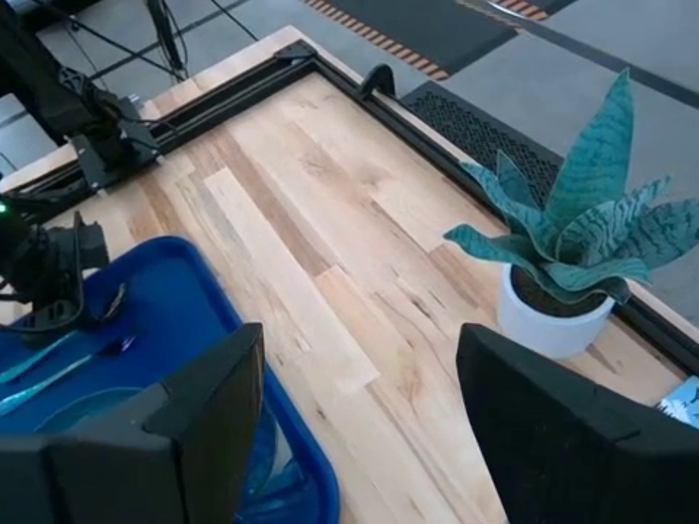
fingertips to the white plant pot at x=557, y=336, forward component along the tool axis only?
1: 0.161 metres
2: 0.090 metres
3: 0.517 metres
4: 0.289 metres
4
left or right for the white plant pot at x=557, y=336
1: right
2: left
1
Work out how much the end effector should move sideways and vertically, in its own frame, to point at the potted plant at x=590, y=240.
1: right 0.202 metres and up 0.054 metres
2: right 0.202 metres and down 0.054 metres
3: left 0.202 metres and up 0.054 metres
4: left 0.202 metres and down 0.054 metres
2
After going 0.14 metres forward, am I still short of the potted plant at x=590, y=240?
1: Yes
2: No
1
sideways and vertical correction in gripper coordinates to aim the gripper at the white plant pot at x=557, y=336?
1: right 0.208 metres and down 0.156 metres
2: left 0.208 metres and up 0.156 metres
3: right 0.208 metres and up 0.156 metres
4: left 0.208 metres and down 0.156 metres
1
